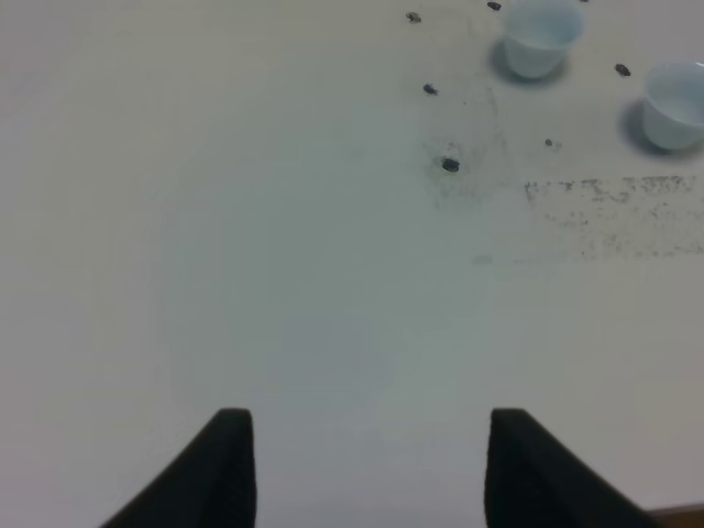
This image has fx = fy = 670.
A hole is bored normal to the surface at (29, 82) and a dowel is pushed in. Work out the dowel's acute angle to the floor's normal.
0°.
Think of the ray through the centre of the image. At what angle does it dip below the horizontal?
57°.
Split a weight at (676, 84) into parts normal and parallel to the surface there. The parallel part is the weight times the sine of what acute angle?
46°.
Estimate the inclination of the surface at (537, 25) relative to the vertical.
47°.
